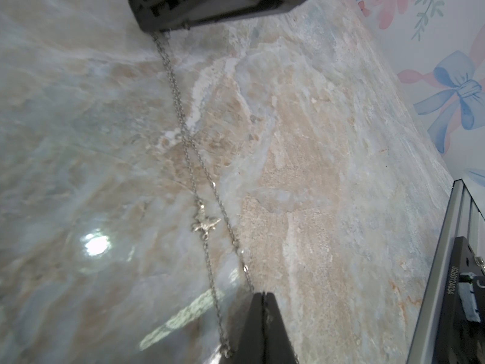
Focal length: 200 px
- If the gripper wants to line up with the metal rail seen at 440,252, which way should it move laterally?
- right
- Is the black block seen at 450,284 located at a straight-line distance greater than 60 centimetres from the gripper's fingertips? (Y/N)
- N
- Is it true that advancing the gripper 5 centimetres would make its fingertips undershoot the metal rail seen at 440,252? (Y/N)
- Y
